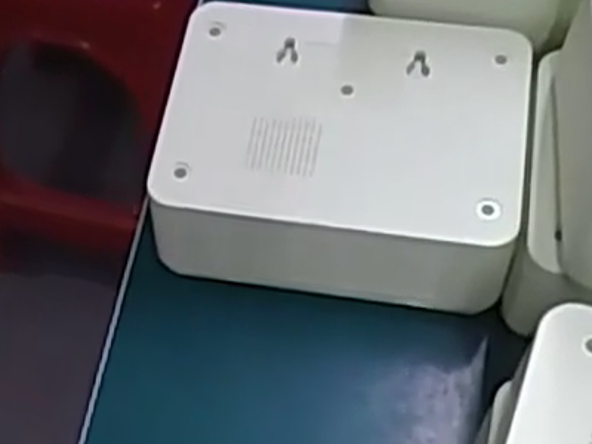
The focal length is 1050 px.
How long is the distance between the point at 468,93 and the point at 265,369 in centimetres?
13.6

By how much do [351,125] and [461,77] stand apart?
0.049m

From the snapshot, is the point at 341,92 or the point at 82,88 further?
the point at 82,88

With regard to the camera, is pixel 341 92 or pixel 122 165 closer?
pixel 341 92

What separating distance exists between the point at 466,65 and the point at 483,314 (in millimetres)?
99

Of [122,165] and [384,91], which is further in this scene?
[122,165]

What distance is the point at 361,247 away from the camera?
0.394 m

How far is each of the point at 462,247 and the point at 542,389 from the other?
0.313ft

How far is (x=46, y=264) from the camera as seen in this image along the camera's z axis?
122.5 centimetres

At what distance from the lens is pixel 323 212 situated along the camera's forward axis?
38.7 cm

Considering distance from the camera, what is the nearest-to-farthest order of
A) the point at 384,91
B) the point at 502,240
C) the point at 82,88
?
the point at 502,240 < the point at 384,91 < the point at 82,88

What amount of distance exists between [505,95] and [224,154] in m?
0.111

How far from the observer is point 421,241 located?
387 mm

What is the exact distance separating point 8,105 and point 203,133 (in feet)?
3.634

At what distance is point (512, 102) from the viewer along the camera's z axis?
0.414 metres

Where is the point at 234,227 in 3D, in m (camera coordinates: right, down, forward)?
(-0.023, 0.002, 0.399)

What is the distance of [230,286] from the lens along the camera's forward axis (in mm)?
442

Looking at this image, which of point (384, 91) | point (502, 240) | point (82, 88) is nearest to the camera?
point (502, 240)

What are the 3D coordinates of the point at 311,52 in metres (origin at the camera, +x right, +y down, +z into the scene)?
(0.006, -0.068, 0.428)

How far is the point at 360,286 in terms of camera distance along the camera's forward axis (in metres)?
0.422

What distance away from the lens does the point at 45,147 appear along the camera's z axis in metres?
1.467

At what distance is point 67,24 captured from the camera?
3.090ft

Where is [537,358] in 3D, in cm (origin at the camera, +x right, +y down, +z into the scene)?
(6.8, 3.9, 30.4)
